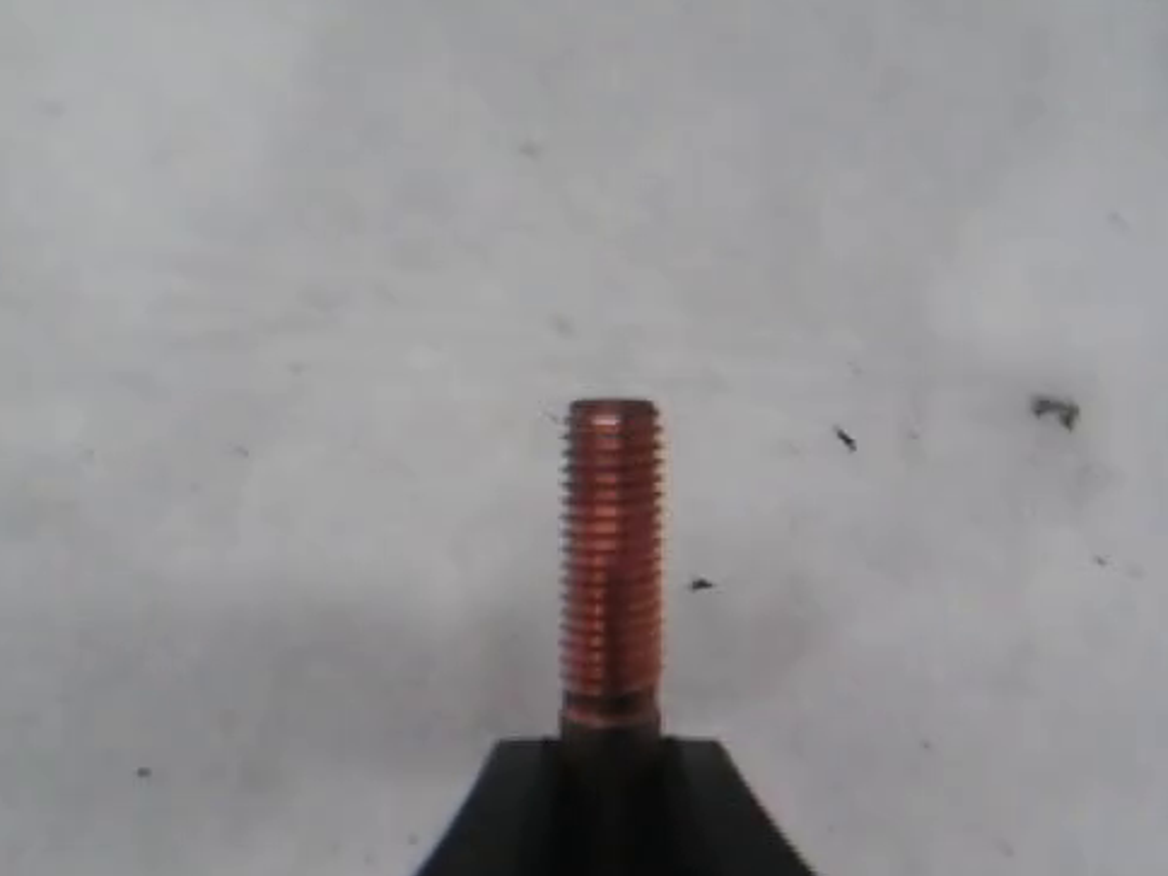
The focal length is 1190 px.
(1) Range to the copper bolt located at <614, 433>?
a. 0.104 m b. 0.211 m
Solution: a
